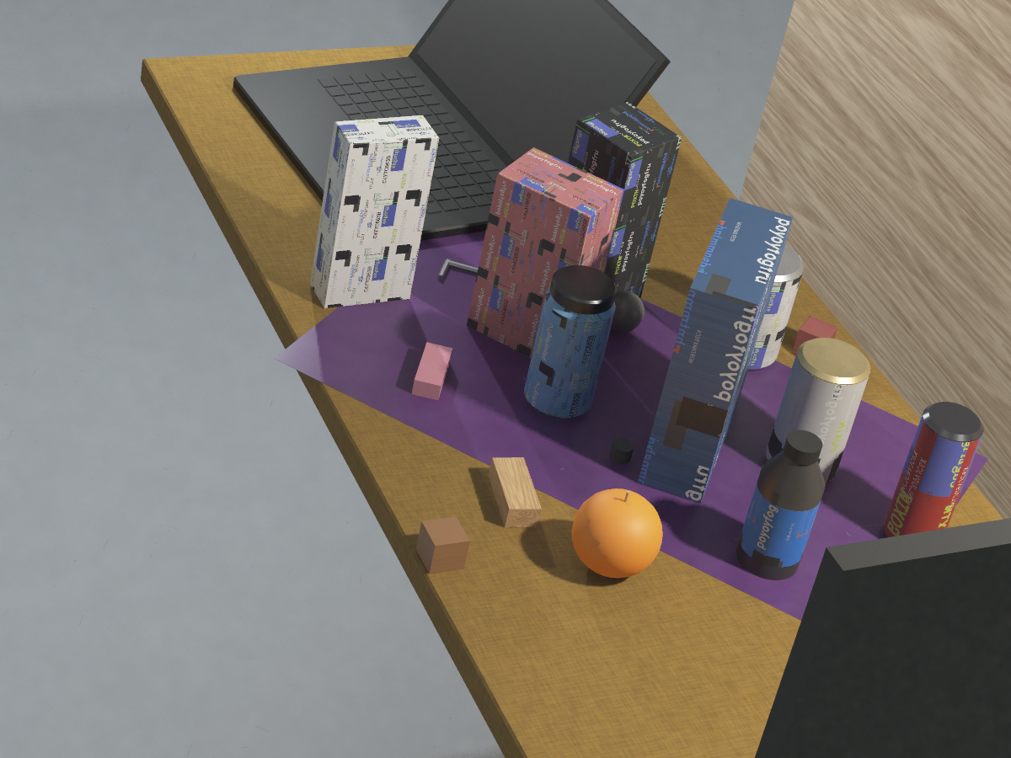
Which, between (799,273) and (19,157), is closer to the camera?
(799,273)

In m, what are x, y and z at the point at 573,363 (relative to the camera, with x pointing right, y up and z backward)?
(0.060, 0.014, -2.047)

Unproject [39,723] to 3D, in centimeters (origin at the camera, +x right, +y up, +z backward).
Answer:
(-56.5, -41.7, -281.0)

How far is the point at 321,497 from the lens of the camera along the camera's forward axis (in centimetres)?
324.1

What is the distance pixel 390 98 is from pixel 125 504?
92.2 cm

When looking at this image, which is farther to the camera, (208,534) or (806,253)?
(208,534)

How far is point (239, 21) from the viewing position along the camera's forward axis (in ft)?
14.06

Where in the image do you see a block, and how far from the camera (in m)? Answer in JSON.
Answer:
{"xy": [432, 370], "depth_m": 2.086}

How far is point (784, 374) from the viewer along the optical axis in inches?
86.95

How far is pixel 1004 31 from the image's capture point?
2430 mm

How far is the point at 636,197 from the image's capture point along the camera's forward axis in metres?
2.16

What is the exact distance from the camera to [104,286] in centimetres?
354.8

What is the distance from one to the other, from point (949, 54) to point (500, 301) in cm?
67.8

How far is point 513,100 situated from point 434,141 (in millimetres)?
343

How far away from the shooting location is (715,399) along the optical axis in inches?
77.30

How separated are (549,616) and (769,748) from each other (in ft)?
1.66

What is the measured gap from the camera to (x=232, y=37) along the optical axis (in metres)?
4.23

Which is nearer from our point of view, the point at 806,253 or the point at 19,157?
the point at 806,253
